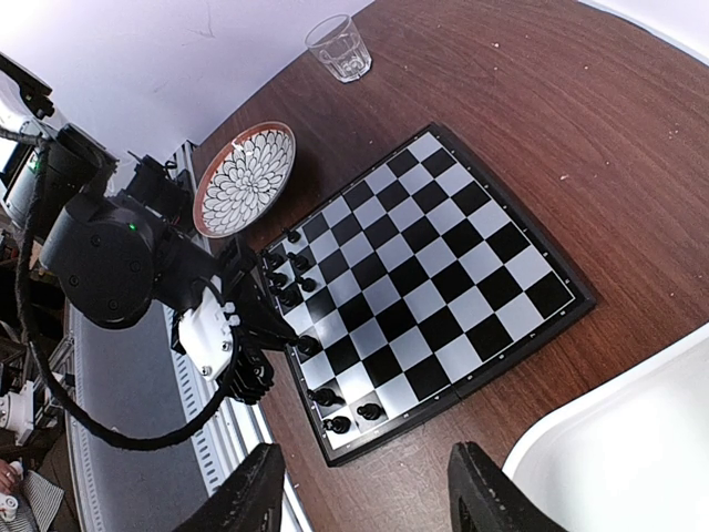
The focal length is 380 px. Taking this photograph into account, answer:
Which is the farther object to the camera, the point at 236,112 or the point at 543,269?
the point at 236,112

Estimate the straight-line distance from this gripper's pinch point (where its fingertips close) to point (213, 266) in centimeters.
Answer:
22.4

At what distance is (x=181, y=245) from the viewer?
0.262 meters

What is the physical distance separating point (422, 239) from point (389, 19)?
0.488m

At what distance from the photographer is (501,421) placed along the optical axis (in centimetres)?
28.2

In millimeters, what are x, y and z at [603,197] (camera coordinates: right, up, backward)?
(236, 64, -310)

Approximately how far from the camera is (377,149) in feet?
1.545

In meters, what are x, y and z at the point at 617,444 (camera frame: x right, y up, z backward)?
(0.203, -0.144, -0.225)

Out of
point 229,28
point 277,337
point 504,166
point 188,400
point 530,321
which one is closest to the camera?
point 530,321

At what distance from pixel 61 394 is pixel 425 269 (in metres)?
0.306

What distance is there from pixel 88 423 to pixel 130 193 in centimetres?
50.4

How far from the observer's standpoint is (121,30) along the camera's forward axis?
53.3cm

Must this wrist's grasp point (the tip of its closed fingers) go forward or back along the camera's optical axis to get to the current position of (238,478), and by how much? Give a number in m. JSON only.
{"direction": "back", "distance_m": 0.020}

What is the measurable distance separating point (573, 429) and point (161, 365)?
539 millimetres

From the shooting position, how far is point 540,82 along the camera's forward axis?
1.289ft

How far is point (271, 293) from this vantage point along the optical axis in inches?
16.96

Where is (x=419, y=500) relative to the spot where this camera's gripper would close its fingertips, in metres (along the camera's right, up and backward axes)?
(0.050, -0.154, -0.192)

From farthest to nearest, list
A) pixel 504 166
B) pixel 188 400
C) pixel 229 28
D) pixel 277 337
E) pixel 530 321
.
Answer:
pixel 229 28 > pixel 188 400 > pixel 504 166 > pixel 277 337 > pixel 530 321

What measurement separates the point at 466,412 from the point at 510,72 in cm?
41.0

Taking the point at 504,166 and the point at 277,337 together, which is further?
the point at 504,166

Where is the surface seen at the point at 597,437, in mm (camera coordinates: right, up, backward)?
(189, -138, -236)

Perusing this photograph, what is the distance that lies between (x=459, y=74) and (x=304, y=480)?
53.0 cm

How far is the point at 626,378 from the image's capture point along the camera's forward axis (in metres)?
0.186

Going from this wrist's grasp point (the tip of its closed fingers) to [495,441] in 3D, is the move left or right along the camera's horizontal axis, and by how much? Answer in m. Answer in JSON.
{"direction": "right", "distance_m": 0.112}

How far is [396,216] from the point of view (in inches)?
15.53

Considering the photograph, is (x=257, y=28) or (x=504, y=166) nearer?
(x=504, y=166)

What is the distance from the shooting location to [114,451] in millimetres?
490
